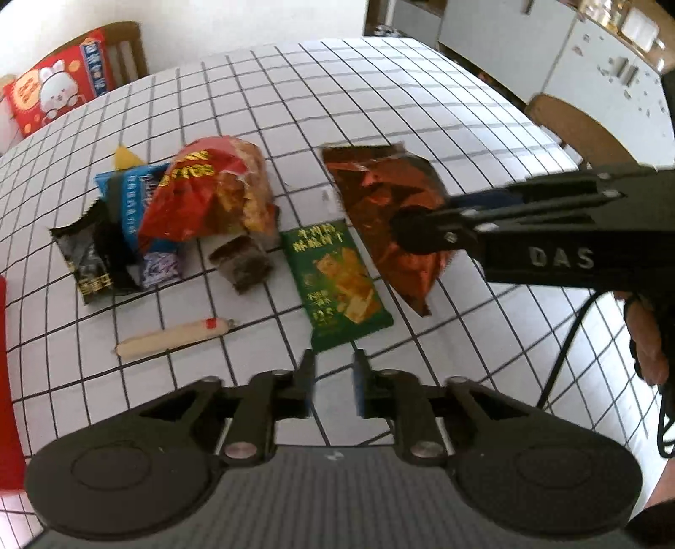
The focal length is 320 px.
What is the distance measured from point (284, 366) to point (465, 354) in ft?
0.391

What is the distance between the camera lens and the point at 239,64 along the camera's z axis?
35.3 cm

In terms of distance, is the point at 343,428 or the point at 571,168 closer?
the point at 343,428

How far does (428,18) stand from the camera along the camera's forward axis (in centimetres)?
177.6

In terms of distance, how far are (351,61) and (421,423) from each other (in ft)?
1.514

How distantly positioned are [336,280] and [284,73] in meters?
0.308

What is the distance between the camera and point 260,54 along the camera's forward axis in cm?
37.0

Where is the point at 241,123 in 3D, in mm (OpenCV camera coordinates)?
(-96, -162, 286)

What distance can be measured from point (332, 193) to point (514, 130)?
0.286m

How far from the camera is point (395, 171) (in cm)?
15.0

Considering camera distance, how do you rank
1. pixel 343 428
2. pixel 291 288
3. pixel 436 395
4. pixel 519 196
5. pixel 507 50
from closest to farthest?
pixel 436 395 < pixel 519 196 < pixel 343 428 < pixel 291 288 < pixel 507 50

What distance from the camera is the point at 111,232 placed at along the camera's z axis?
0.548 ft

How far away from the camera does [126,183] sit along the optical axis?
182 mm

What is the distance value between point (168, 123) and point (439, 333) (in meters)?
0.340

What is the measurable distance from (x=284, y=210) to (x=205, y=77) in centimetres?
27.5

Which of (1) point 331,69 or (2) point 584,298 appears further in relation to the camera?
(1) point 331,69

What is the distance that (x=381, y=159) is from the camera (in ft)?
0.498

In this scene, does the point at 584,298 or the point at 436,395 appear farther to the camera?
the point at 584,298

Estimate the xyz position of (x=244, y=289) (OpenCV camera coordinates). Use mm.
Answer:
(-55, 5, 191)

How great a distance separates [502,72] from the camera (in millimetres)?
1542

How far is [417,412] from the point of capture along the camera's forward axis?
0.073m

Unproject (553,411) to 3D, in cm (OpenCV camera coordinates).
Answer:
(16.6, 9.9, 18.2)

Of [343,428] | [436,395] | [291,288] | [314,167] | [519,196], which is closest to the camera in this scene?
[436,395]
